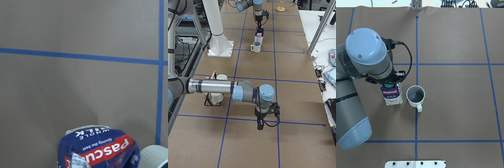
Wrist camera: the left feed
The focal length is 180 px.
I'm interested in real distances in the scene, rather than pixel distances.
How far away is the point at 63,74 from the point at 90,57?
0.205 feet

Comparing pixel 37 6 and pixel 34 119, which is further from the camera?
pixel 37 6

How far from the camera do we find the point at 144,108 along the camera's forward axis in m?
0.346

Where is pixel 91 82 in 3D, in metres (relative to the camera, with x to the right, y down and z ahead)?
(0.014, -0.004, 0.352)

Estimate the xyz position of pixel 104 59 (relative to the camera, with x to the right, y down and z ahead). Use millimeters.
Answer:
(41, -48, 357)

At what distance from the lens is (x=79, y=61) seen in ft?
1.172

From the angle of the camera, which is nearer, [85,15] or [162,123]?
[162,123]

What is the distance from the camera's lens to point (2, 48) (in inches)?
14.27

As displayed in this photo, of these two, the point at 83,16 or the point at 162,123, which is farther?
the point at 83,16

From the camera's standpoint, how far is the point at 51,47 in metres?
0.361

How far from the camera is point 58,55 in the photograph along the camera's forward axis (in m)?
0.359

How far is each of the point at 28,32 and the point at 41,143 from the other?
21.6cm

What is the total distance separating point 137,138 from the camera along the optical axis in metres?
0.341

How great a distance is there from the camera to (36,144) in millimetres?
342

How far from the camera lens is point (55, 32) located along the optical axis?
0.364 m

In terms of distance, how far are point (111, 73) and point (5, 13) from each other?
244 millimetres

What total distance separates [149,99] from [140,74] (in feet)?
0.164

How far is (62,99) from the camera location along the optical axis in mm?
350

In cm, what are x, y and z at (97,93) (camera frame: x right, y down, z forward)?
(2.6, 1.9, 35.0)

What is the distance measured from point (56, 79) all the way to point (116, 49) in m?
0.131

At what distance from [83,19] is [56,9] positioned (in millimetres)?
59
